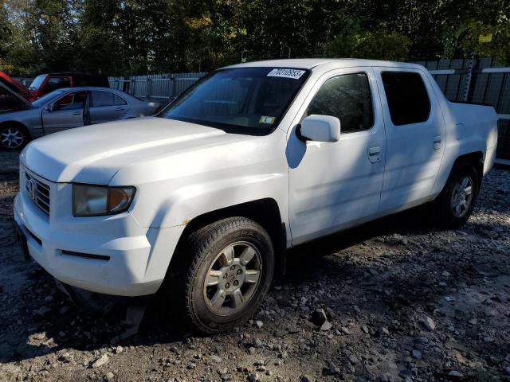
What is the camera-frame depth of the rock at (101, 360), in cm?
256.4
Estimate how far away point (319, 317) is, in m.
3.053
